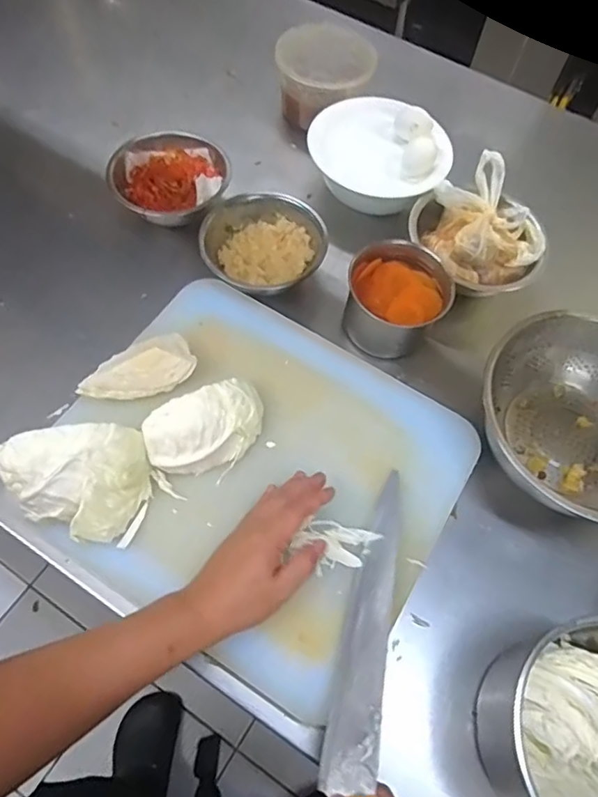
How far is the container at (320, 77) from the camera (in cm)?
85.5
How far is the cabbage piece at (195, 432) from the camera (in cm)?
55.5
